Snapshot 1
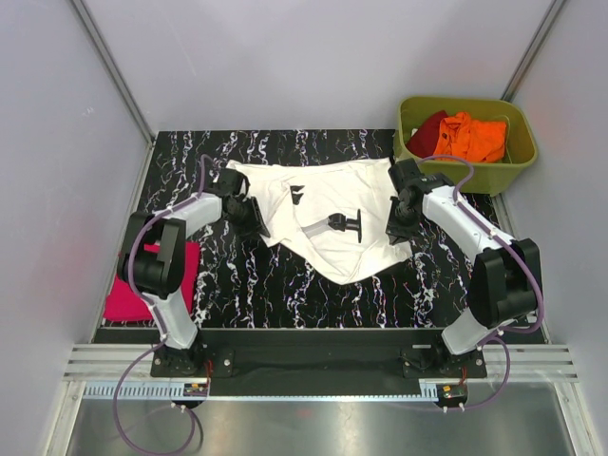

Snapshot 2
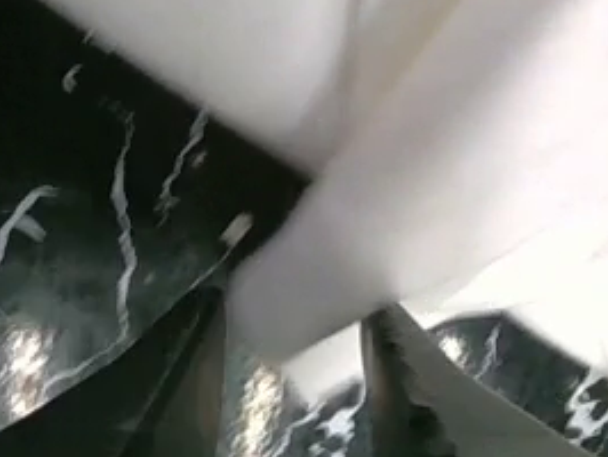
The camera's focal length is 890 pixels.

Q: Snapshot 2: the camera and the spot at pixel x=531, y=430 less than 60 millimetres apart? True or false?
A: false
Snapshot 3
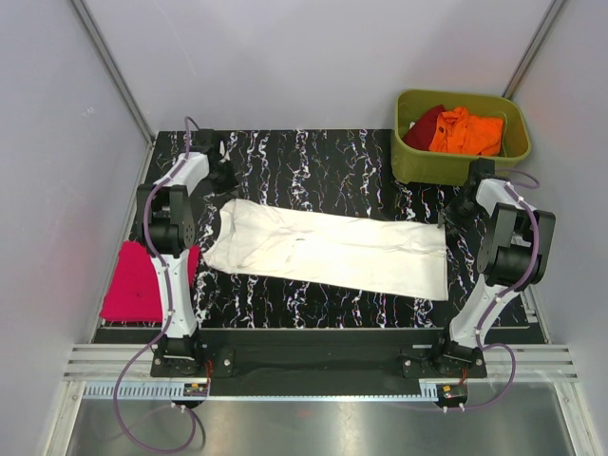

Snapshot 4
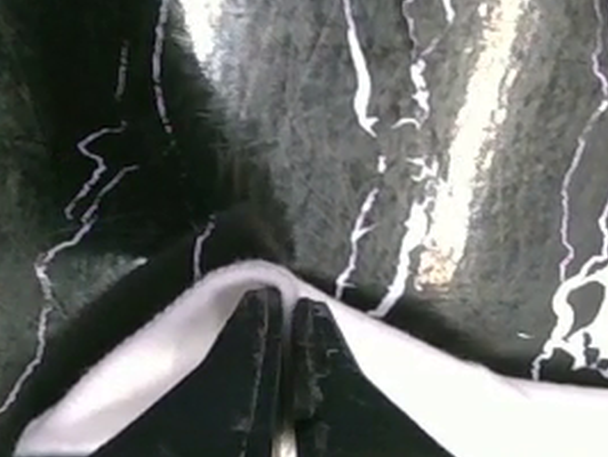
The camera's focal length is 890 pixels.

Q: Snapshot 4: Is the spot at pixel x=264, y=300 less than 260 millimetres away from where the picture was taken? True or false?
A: true
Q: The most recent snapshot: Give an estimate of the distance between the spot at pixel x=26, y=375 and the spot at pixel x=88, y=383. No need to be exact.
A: about 11 millimetres
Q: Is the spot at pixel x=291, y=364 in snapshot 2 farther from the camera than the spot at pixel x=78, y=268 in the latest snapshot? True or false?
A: true
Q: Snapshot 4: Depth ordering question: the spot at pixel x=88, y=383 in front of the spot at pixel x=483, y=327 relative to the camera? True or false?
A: true
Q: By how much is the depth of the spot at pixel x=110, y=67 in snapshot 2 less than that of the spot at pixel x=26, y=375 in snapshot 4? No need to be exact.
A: 22 millimetres
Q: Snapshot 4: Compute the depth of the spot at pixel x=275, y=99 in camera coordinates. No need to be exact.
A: about 141 millimetres
